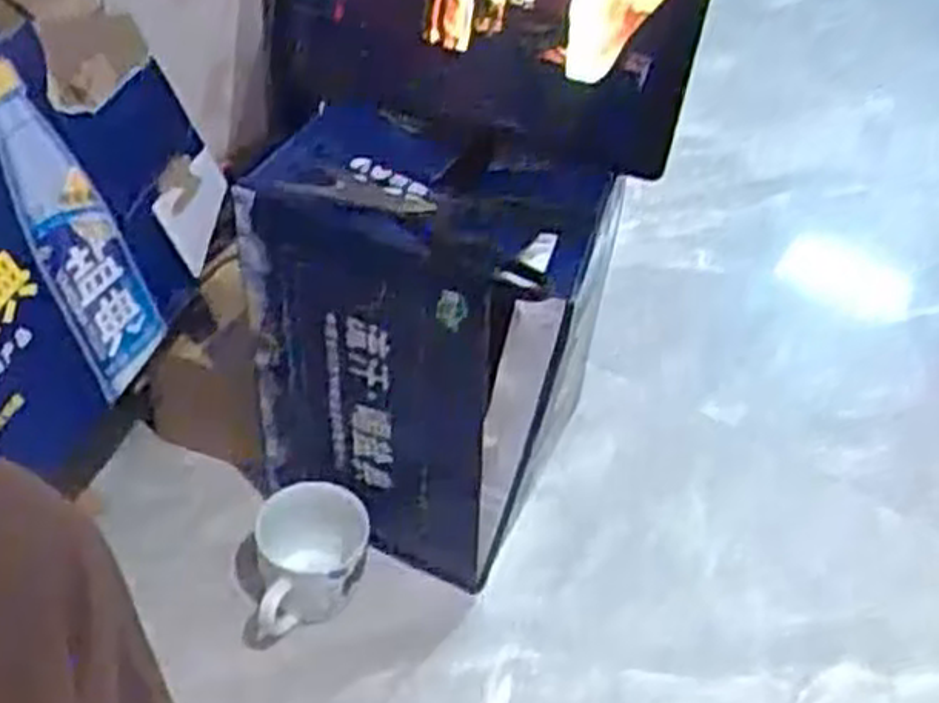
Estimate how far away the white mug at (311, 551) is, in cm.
86.5
